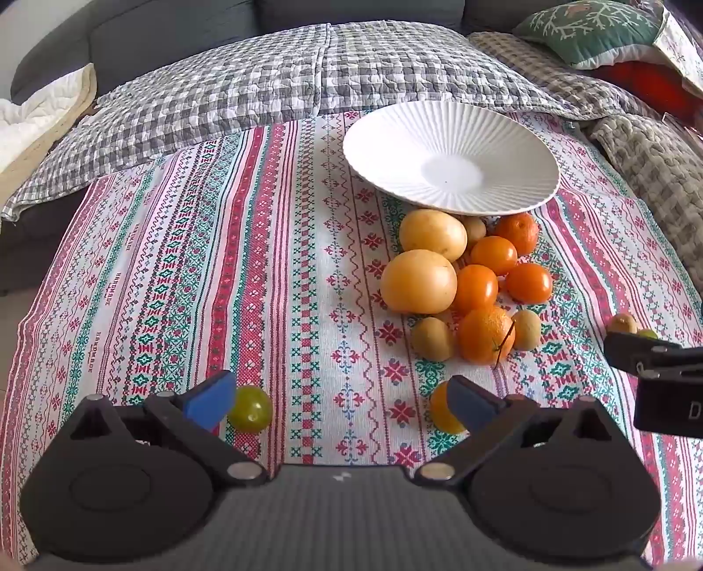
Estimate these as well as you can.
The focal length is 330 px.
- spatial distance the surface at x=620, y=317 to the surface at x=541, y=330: 0.07 m
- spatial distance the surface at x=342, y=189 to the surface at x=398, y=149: 0.08 m
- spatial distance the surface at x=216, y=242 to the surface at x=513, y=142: 0.33 m
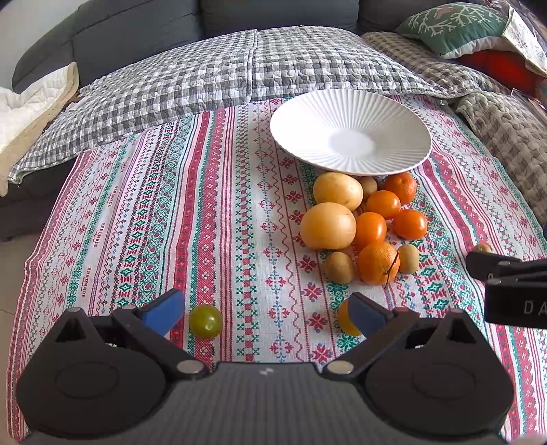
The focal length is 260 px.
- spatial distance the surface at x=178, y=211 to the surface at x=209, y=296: 0.12 m
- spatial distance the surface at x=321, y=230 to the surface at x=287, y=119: 0.19 m
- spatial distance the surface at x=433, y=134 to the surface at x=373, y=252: 0.28 m
